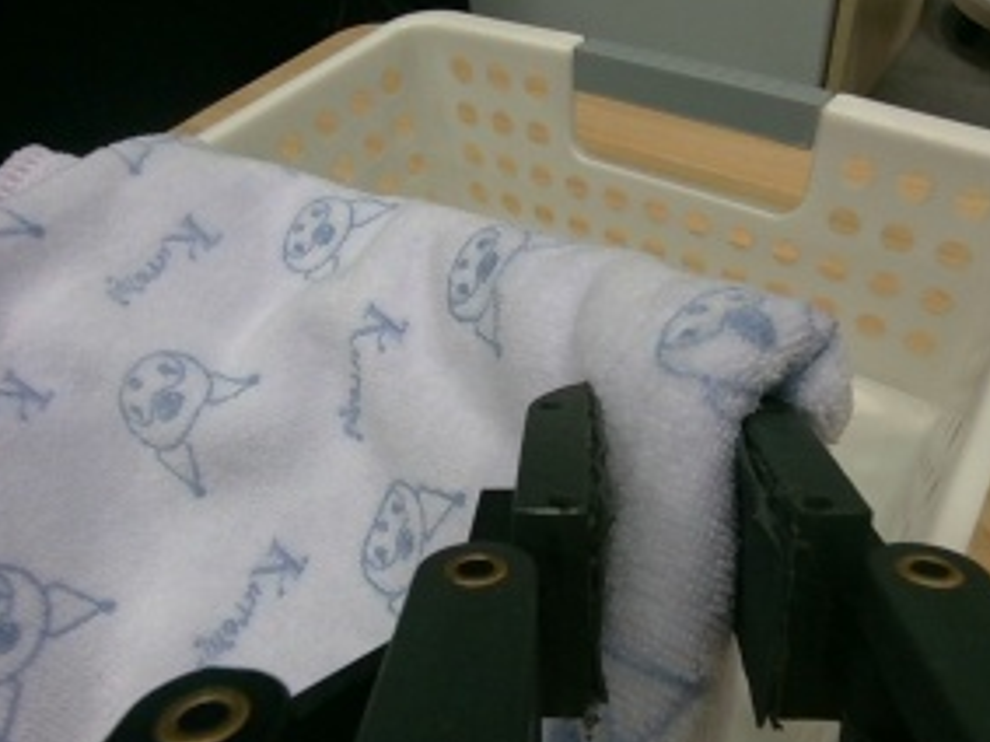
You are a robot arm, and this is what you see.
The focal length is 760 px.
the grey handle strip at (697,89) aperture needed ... 0.015 m
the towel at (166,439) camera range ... 0.143 m
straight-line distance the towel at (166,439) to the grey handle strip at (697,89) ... 0.162 m
